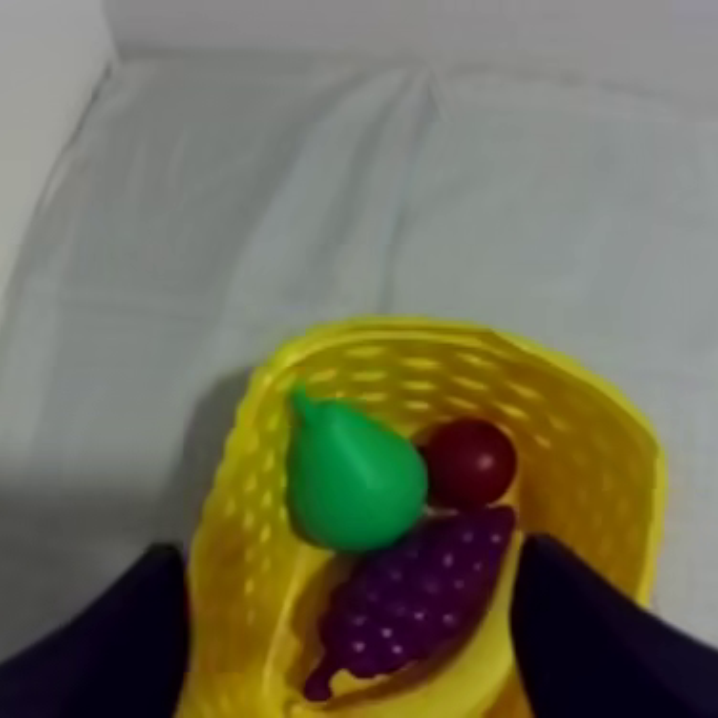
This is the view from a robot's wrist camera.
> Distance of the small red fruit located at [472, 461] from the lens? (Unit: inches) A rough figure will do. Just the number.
14
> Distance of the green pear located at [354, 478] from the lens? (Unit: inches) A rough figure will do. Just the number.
13
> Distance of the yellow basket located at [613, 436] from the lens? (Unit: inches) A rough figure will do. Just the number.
12
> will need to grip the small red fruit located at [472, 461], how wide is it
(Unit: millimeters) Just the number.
46
